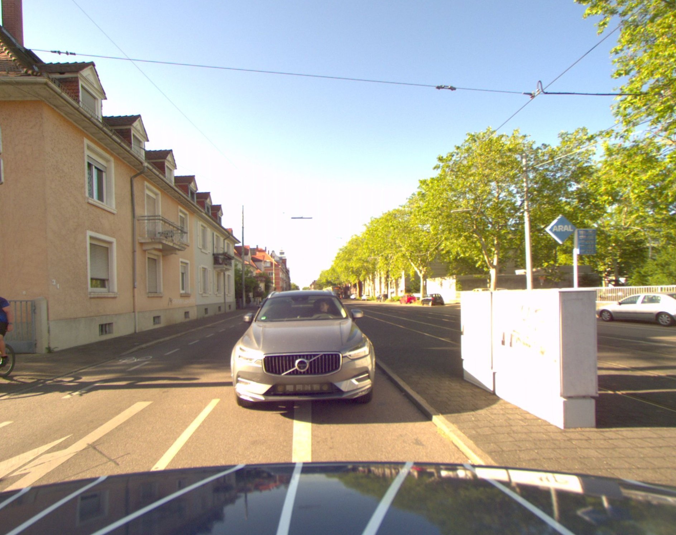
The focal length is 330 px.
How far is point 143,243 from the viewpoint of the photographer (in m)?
13.7

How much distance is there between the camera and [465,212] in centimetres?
3217

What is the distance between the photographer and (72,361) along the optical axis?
25.6 ft

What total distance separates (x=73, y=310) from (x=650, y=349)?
15.9 m

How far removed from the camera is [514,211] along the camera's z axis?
35.6 metres

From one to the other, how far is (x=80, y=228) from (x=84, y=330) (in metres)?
3.38

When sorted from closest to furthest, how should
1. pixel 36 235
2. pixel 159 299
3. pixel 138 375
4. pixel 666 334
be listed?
pixel 138 375 < pixel 36 235 < pixel 666 334 < pixel 159 299

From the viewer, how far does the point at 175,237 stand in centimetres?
1553

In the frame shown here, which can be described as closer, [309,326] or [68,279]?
[309,326]

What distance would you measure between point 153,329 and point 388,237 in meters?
35.3

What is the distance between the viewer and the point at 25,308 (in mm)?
8084

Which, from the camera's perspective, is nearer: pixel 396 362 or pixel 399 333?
pixel 396 362

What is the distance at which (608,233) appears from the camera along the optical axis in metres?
47.1

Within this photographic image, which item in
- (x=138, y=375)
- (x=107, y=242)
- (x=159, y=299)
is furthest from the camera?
(x=159, y=299)

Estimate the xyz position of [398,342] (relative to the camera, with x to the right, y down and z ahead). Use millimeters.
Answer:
(1790, 2348, 10157)

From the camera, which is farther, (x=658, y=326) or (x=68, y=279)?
(x=658, y=326)

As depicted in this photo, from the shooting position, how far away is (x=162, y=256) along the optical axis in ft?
52.4

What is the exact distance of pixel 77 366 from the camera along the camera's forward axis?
7394 mm

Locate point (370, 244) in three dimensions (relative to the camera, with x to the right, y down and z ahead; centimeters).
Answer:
(579, -424, 6577)

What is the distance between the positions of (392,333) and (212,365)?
6921 millimetres

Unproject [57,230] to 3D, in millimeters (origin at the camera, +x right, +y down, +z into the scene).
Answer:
(-8376, -1117, 8891)

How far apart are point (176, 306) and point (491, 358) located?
17.3 m

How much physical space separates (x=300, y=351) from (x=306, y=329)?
3.81ft
